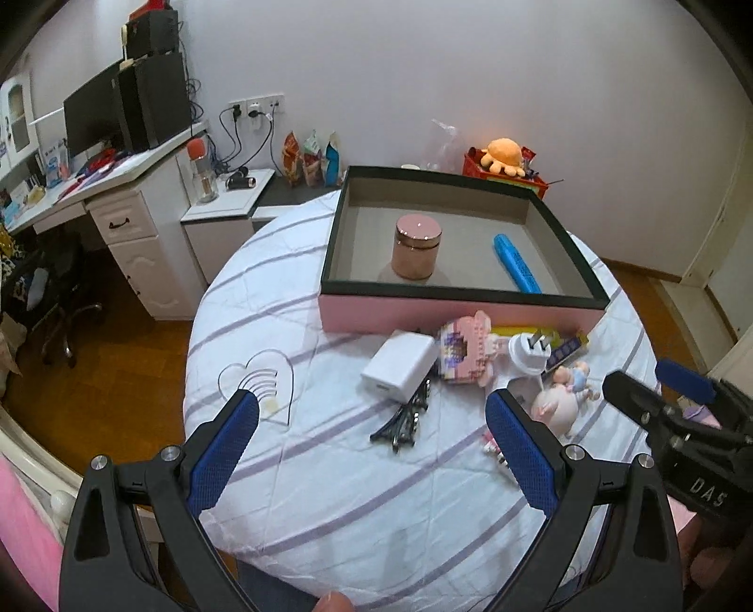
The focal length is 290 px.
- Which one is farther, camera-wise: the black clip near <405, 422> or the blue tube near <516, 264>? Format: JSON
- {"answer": "blue tube"}
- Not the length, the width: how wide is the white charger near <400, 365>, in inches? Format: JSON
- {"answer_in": 1.6}
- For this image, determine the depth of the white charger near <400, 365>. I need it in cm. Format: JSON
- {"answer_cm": 20.6}
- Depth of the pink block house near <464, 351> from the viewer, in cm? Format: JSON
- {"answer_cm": 22.2}
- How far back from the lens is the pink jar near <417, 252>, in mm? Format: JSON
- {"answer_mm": 272}
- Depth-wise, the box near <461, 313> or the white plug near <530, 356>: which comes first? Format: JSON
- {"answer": "white plug"}
